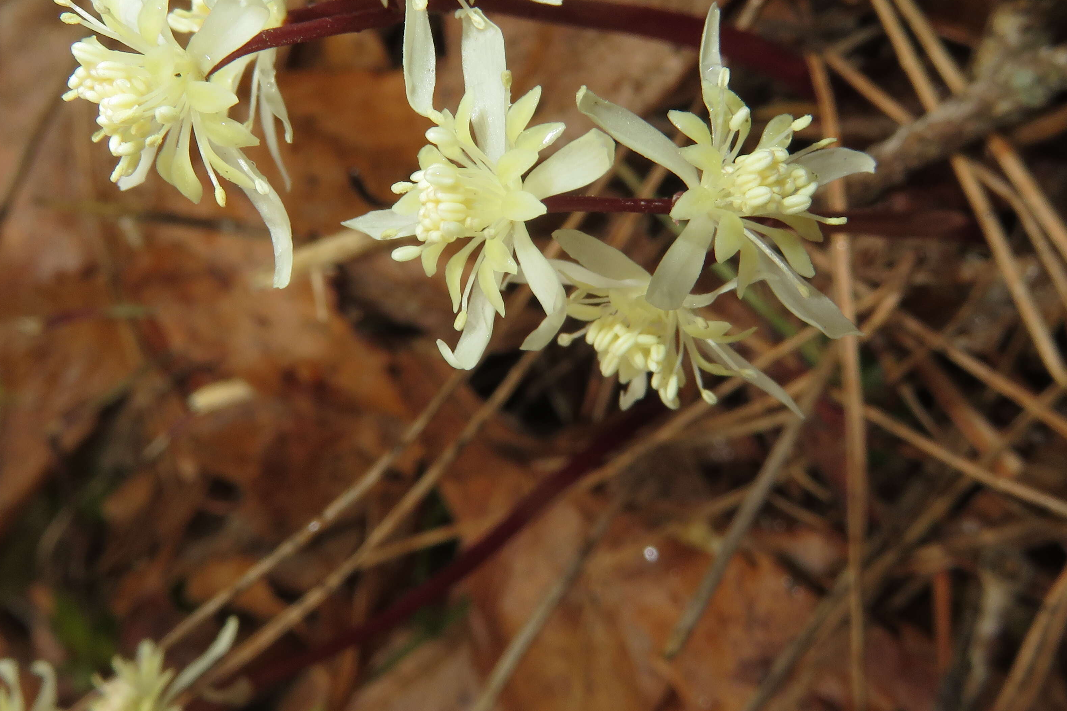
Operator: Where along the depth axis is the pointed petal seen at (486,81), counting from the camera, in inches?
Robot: 1.3 in
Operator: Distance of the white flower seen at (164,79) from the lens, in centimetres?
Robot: 3.4 cm
